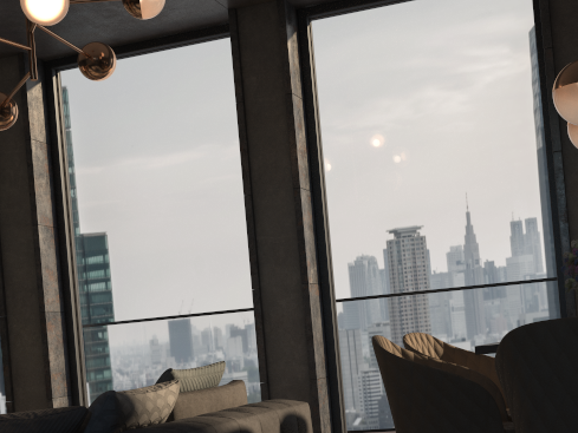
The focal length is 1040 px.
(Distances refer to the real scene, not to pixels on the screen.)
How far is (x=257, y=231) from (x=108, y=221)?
1.26 metres

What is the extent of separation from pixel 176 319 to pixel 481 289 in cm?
208

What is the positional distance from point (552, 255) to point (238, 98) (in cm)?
219

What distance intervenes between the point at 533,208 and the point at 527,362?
3504 mm

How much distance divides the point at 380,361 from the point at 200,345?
3.40 m

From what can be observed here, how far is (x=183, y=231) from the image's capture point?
7.15 metres

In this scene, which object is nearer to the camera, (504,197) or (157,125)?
(504,197)

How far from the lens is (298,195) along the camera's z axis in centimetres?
659

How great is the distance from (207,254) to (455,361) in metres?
2.74

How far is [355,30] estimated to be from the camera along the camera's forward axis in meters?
6.88

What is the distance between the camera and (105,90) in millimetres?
7443

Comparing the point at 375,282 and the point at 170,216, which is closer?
the point at 375,282

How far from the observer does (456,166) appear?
6588 mm

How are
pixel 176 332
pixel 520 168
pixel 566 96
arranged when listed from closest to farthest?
1. pixel 566 96
2. pixel 520 168
3. pixel 176 332

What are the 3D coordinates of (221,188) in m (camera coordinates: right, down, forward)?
(-0.46, -0.19, 7.09)

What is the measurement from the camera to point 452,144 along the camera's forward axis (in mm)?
6612

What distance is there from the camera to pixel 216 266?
7053 millimetres

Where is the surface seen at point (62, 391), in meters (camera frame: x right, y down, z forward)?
(-1.59, 1.22, 7.17)

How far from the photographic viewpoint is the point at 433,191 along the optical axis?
6621 mm

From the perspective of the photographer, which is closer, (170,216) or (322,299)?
(322,299)

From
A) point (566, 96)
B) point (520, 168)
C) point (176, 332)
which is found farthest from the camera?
point (176, 332)

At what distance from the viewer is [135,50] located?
7.35 metres

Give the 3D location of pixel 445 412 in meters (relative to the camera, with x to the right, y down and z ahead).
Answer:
(0.55, 0.69, 3.65)
